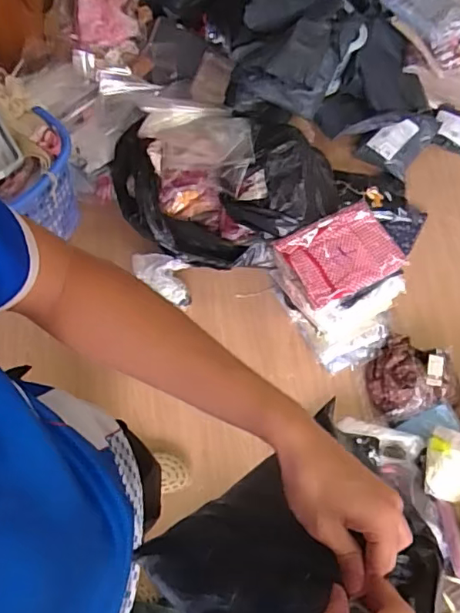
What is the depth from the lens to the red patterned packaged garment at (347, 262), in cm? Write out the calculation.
Edge pixels: (289, 278), (385, 230)
Actual size across the view: about 29.4 cm
Size in pixels = sqrt((385 - 289)^2 + (278 - 230)^2) = 107 px
Focal length: about 540 px
Depth = focal length * actual size / size in pixels = 540 * 29.4 / 107 = 148.4 cm
